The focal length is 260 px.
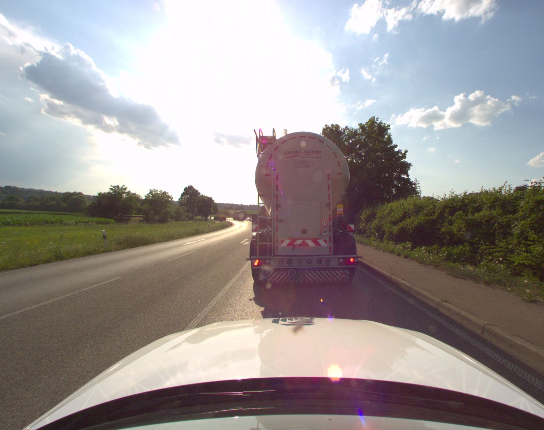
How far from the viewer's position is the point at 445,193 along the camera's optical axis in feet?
33.0

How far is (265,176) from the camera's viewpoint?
6510mm

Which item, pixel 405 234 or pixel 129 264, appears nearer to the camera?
pixel 129 264

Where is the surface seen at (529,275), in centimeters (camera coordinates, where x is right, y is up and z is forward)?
(551, -128, 518)

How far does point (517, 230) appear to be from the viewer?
18.9 ft

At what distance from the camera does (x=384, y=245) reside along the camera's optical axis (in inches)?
493

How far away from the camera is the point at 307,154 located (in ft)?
20.7

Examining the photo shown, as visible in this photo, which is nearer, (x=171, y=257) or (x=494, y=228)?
(x=494, y=228)

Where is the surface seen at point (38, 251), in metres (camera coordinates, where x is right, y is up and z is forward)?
(-9.35, -1.43, 11.15)

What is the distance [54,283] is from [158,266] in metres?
2.65

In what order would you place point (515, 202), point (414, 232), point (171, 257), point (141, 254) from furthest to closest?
point (141, 254) → point (171, 257) → point (414, 232) → point (515, 202)

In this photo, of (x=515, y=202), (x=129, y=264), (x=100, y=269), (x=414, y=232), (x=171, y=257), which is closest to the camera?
(x=515, y=202)

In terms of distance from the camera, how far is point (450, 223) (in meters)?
8.76

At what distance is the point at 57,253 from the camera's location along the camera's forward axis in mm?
10921

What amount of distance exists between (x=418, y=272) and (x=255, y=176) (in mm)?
4895

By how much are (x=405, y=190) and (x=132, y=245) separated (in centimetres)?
2285

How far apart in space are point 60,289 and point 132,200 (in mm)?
77432

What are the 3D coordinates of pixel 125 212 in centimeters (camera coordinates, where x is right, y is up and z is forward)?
(-3883, 53, 7260)

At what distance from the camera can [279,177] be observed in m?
6.28

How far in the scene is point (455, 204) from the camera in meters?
8.98

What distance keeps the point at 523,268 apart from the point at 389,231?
6.76 m

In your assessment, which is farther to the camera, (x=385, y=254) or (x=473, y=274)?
(x=385, y=254)

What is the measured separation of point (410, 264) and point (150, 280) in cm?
754
